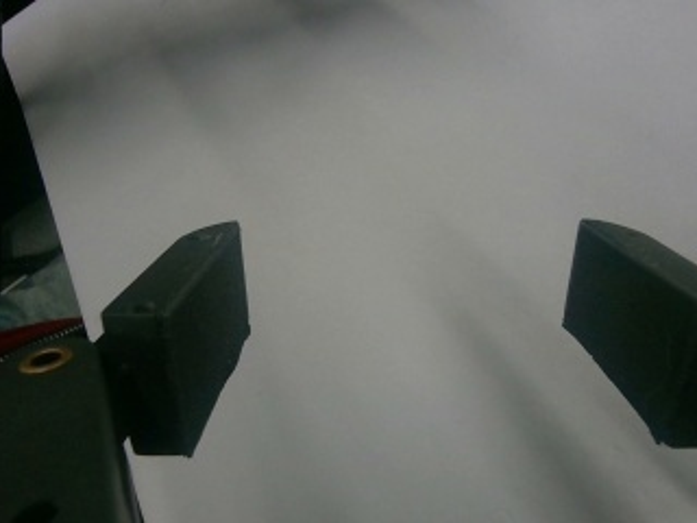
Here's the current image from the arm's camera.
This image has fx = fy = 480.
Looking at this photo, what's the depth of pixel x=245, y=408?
0.178 m
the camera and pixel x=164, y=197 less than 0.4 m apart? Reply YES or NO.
YES
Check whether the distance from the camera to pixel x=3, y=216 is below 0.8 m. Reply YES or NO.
NO
